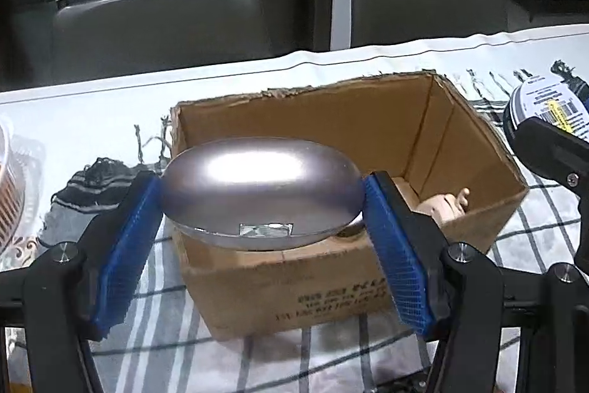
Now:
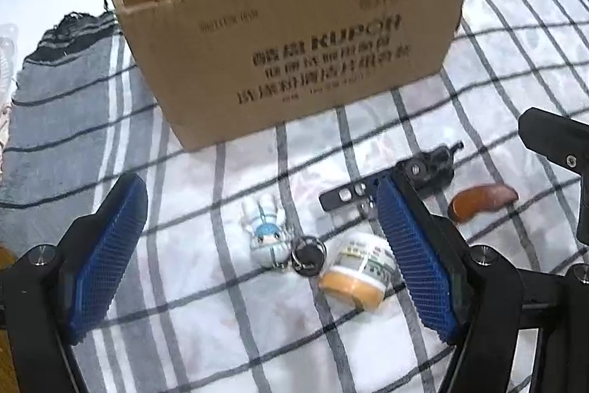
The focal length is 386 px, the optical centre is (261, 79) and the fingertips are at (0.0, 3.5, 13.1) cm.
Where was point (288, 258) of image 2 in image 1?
out of view
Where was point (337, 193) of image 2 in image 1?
out of view
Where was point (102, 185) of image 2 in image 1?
[131, 355]
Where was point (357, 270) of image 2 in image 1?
out of view
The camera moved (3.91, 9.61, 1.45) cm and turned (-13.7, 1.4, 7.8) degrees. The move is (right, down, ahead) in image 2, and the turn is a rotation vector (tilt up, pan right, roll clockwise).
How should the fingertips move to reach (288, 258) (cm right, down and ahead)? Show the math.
Same point in image 1: out of view, so can't triangulate
Estimated depth ~ 23.3 cm
Right of the camera ~ 1.8 cm
Down from the camera ~ 11.7 cm
Offset = (right, down, depth) - fingertips = (1.8, 11.7, 23.3) - (0.0, 3.5, 13.1) = (1.8, 8.2, 10.2) cm
Between the fingers? no
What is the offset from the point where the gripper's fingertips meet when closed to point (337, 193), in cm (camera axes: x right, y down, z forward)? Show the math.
Same point in image 1: out of view, so can't triangulate
Estimated depth ~ 23.2 cm
Right of the camera ~ 4.8 cm
Down from the camera ~ 7.2 cm
Offset = (right, down, depth) - fingertips = (4.8, 7.2, 23.2) - (0.0, 3.5, 13.1) = (4.8, 3.7, 10.1) cm
Between the fingers? no
